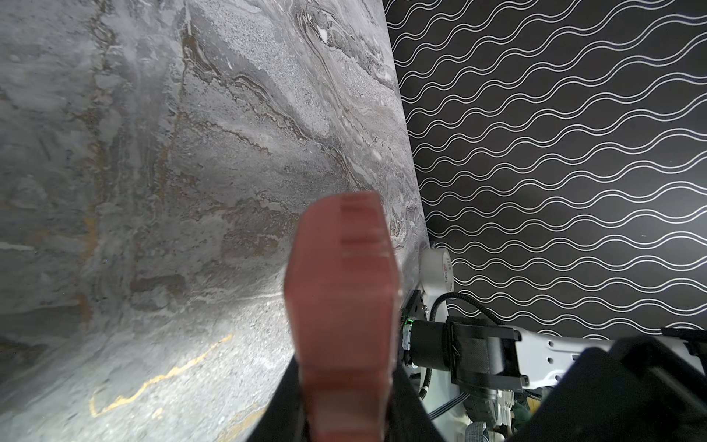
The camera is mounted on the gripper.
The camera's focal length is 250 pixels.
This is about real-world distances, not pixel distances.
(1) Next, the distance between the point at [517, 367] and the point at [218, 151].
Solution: I'd say 39.1 centimetres.
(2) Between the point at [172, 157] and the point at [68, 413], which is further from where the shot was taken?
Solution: The point at [172, 157] is further away.
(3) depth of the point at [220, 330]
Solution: I'd estimate 16.4 centimetres.
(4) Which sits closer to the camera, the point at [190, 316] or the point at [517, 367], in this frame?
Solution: The point at [190, 316] is the nearer one.
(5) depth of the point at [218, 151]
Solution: I'd say 17.8 centimetres.
